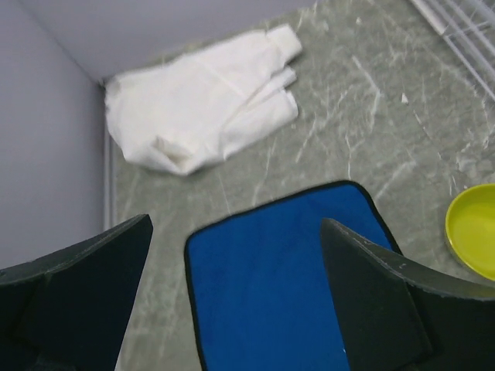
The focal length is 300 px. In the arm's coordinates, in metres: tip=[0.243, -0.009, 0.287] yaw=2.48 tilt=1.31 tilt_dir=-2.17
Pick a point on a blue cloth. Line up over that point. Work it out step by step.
Blue cloth: at (264, 312)
Going straight down, the gripper lands at: (285, 287)
Gap right in the picture ≈ -0.028 m
Gap up in the picture ≈ -0.032 m
Picture right, in the arm's axes = (cos(yaw), sin(yaw)) = (cos(2.48), sin(2.48)) = (-0.789, 0.614)
Picture up, in the arm's axes = (-sin(yaw), cos(yaw)) = (-0.614, -0.789)
Move = gap right * picture right + gap up * picture up = -0.028 * (-0.789, 0.614) + (-0.032) * (-0.614, -0.789) = (0.042, 0.008) m
New position = tip + move = (0.243, -0.009) + (0.042, 0.008) = (0.285, -0.001) m
Length of the move = sqrt(0.042^2 + 0.008^2) = 0.043 m
Lined up to begin with (within 0.02 m)? 0.043 >= 0.02, so no
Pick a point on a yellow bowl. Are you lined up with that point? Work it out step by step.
Yellow bowl: at (469, 220)
Going straight down, the gripper lands at: (285, 287)
Gap right in the picture ≈ 0.234 m
Gap up in the picture ≈ 0.076 m
Picture right, in the arm's axes = (cos(yaw), sin(yaw)) = (cos(2.48), sin(2.48)) = (-0.789, 0.614)
Picture up, in the arm's axes = (-sin(yaw), cos(yaw)) = (-0.614, -0.789)
Move = gap right * picture right + gap up * picture up = 0.234 * (-0.789, 0.614) + 0.076 * (-0.614, -0.789) = (-0.231, 0.084) m
New position = tip + move = (0.243, -0.009) + (-0.231, 0.084) = (0.012, 0.075) m
Length of the move = sqrt((-0.231)^2 + 0.084^2) = 0.246 m
Lined up (within 0.02 m)? 0.246 >= 0.02, so no
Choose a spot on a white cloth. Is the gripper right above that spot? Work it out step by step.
White cloth: at (181, 115)
Going straight down, the gripper lands at: (285, 287)
Gap right in the picture ≈ -0.171 m
Gap up in the picture ≈ 0.289 m
Picture right, in the arm's axes = (cos(yaw), sin(yaw)) = (cos(2.48), sin(2.48)) = (-0.789, 0.614)
Picture up, in the arm's axes = (-sin(yaw), cos(yaw)) = (-0.614, -0.789)
Move = gap right * picture right + gap up * picture up = -0.171 * (-0.789, 0.614) + 0.289 * (-0.614, -0.789) = (-0.043, -0.333) m
New position = tip + move = (0.243, -0.009) + (-0.043, -0.333) = (0.200, -0.342) m
Length of the move = sqrt((-0.043)^2 + (-0.333)^2) = 0.336 m
Lined up (within 0.02 m)? 0.336 >= 0.02, so no
